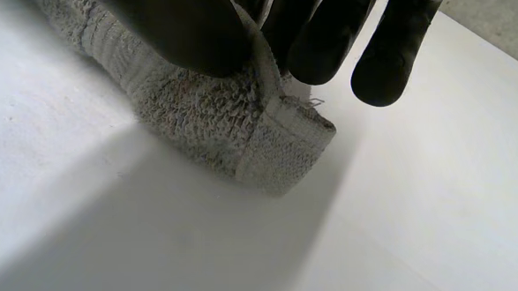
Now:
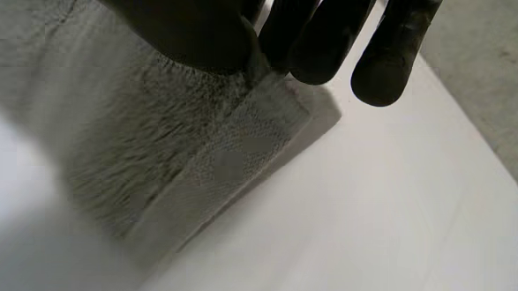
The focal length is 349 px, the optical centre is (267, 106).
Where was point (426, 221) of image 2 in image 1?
[511, 133]
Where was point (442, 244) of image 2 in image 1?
out of view
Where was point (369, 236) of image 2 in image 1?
[469, 160]
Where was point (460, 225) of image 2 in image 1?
out of view
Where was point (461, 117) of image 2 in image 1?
[476, 38]
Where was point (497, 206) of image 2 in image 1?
out of view
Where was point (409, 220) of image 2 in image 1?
[495, 134]
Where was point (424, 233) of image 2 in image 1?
[517, 145]
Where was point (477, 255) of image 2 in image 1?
out of view
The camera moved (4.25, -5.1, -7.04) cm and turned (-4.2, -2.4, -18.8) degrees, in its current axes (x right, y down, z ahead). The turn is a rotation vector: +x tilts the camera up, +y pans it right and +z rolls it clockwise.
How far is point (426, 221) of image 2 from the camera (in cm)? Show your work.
In image 1: (511, 133)
Lens distortion: small
Corrected for the turn = (511, 133) rotated by (4.2, 2.4, 18.8) degrees = (512, 189)
Shift in x = 512 − 426 = 86 px
Pixels from centre = 512 − 267 = 245 px
Depth = (focal length × move right − pixels from centre × move ahead) / shift = (349 × 4.25 − 245 × (-7.04)) / 86 = (1483.25 − (-1724.8)) / 86 = 3208.05 / 86 = 37.3 cm
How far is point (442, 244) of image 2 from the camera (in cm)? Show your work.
In image 1: out of view, so can't triangulate
Depth by eye ≈ 37.0 cm
